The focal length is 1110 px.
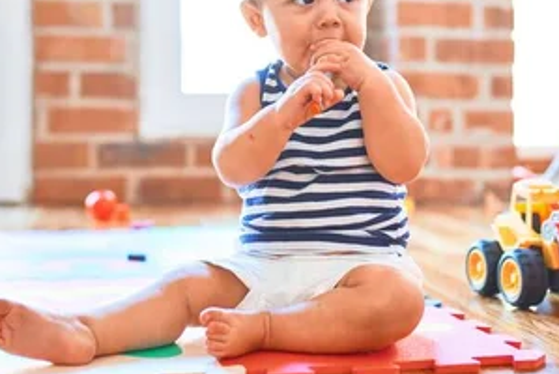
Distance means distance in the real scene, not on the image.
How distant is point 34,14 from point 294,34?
1.72 meters

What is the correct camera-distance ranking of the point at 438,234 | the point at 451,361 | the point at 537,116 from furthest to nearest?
the point at 537,116 > the point at 438,234 > the point at 451,361

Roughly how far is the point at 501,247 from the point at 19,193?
1631 mm

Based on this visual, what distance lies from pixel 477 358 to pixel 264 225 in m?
0.28

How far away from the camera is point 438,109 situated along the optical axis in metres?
2.81

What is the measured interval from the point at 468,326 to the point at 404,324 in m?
0.15

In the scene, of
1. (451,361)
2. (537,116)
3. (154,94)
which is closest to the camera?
(451,361)

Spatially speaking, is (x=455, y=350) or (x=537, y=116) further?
(x=537, y=116)

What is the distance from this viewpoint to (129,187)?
287cm

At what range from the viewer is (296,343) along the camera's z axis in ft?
3.67

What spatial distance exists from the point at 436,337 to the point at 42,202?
180cm

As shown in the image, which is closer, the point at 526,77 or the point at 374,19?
the point at 374,19

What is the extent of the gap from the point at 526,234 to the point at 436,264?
324 millimetres

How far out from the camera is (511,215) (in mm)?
1559

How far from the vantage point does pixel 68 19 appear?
281 centimetres

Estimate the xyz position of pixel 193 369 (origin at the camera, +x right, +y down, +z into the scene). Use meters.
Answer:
(-0.08, 0.17, 1.07)

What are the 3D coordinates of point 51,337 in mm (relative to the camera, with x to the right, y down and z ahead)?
(-212, 140, 1060)

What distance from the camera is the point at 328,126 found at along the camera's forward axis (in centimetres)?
124

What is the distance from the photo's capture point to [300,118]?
1.14 metres

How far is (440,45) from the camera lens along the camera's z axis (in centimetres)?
280

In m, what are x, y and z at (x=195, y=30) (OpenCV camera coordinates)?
(-0.21, -0.40, 2.82)

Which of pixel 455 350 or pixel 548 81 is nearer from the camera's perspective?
pixel 455 350

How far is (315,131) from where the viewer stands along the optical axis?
1239mm
